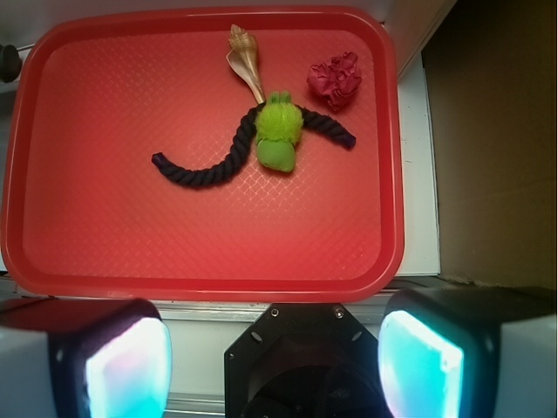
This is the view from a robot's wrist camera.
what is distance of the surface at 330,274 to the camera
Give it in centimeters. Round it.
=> It's 28 cm away.
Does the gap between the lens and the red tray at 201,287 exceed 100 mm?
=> Yes.
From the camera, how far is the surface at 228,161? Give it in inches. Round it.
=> Roughly 11 in from the viewpoint.
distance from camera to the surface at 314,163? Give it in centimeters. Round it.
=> Its depth is about 29 cm.
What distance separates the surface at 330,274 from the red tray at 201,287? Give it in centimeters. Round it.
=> approx 13 cm
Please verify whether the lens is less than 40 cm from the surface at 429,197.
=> Yes.
